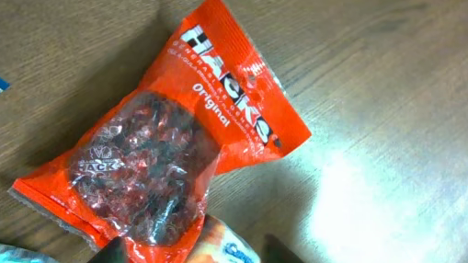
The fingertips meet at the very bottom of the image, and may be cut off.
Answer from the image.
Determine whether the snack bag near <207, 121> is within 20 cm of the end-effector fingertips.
yes
